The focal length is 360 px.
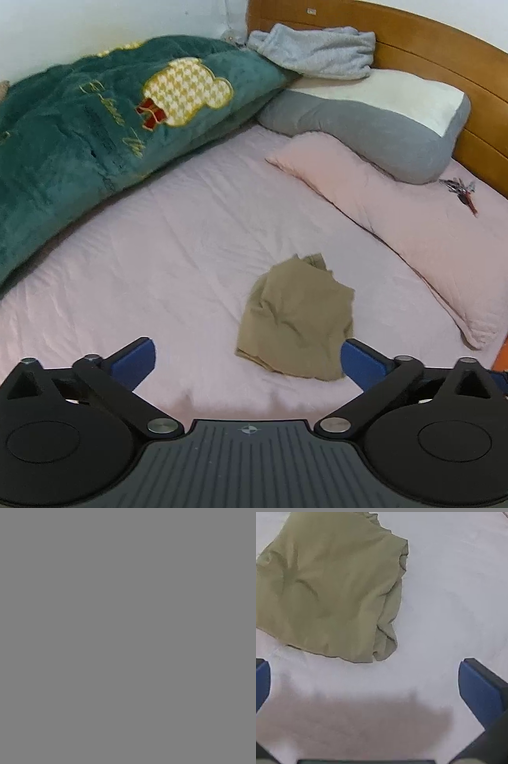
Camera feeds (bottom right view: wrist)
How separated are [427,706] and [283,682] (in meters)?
0.160

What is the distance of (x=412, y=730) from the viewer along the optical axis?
0.373 m

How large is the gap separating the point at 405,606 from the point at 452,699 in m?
0.124

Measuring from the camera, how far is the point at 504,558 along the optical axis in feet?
1.495

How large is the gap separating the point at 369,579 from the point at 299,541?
8.4 cm

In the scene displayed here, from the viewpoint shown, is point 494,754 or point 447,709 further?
point 447,709

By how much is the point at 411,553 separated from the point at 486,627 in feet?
0.450

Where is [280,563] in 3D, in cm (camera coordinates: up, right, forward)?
(7.6, -10.6, 35.6)

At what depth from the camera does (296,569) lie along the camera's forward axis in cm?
35.8

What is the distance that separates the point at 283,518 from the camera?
1.542ft

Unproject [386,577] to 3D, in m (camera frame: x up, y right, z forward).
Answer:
(0.064, 0.005, 0.374)

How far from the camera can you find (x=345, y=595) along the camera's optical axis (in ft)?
1.212

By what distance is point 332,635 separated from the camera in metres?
0.379

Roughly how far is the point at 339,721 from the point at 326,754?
1.54 inches

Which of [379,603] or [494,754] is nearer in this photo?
[494,754]

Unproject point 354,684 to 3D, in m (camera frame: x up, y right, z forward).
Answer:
(-0.051, -0.030, 0.391)

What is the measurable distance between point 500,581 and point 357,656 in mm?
211

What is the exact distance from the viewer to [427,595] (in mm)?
434

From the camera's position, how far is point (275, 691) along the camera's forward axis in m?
0.384

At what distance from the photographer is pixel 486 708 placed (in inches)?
4.44
